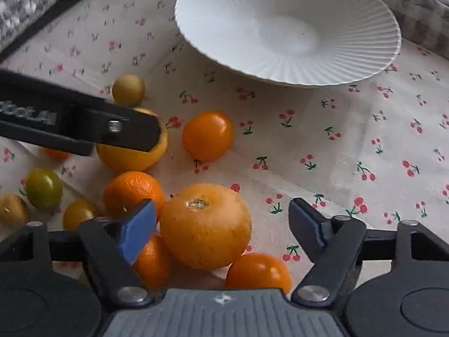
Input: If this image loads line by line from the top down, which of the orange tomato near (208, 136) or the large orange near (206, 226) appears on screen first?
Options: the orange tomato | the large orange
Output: the orange tomato
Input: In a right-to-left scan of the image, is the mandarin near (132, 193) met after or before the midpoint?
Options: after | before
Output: after
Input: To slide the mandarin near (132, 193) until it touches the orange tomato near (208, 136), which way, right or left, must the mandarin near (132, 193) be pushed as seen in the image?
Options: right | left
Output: right
